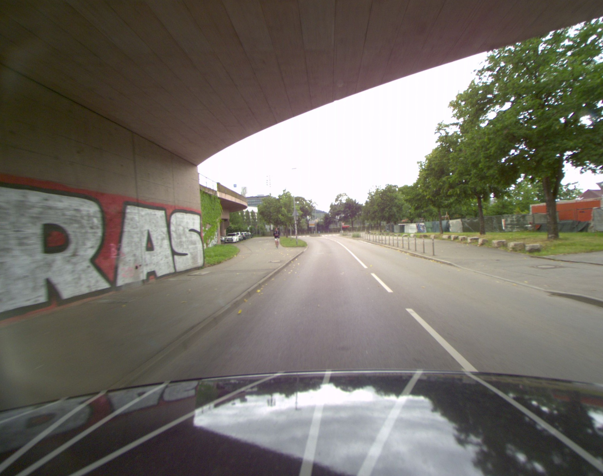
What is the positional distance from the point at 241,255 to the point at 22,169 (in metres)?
14.1

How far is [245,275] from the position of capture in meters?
10.3

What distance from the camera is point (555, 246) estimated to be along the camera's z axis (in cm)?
1195

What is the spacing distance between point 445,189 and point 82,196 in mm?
21007

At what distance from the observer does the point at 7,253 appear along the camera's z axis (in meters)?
5.20

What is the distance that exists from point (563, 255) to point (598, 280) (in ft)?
15.0

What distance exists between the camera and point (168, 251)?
32.3 feet

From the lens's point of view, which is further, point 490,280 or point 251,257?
point 251,257

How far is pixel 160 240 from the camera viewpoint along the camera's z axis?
943 cm

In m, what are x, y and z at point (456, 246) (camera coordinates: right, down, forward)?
(10.71, 0.58, 17.46)

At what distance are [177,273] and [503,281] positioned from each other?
10.8 meters

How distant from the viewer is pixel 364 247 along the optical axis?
22.9 metres

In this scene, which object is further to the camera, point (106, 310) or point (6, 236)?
point (106, 310)

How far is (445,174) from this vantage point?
66.1 ft

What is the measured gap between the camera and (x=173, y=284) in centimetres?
926

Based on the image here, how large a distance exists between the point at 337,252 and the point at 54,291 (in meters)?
15.4

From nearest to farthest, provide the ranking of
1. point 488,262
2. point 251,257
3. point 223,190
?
point 488,262
point 251,257
point 223,190

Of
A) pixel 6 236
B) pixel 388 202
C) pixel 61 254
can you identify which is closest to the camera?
pixel 6 236

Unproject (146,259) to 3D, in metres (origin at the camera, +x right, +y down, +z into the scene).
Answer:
(-4.58, 0.65, 8.69)

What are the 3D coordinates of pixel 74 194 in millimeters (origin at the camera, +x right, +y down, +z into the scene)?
(-4918, -970, 6489)

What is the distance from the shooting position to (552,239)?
514 inches

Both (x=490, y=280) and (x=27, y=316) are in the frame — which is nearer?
(x=27, y=316)

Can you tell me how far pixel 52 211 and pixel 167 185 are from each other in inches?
165
